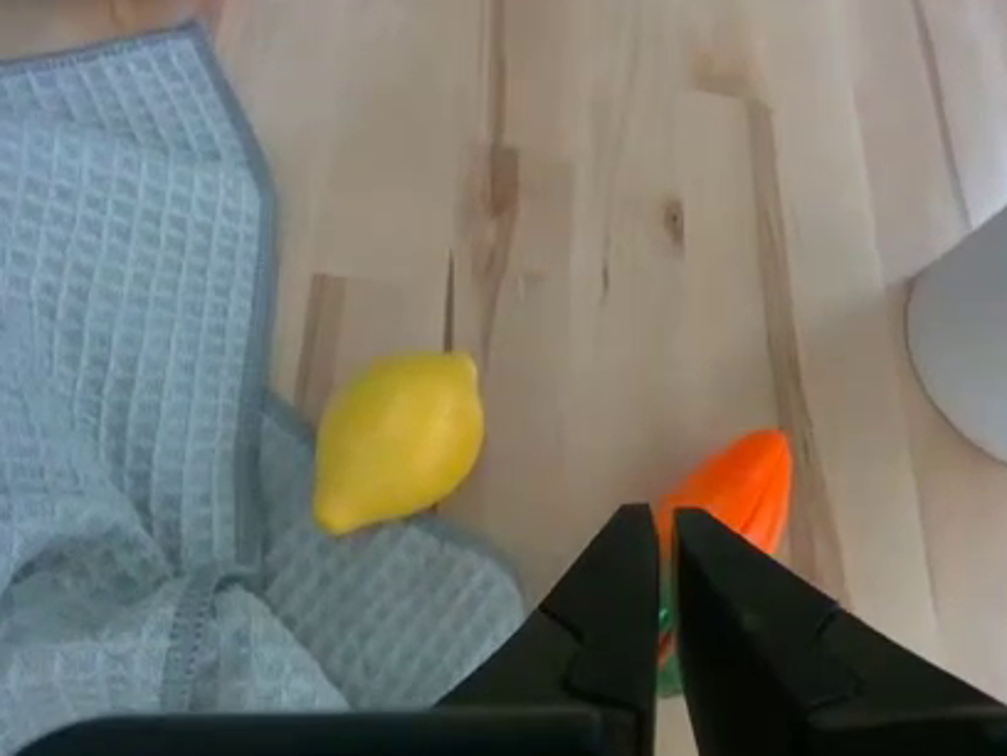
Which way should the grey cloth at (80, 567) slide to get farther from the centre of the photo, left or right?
Left.

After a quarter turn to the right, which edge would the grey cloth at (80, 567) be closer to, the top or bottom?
Top.

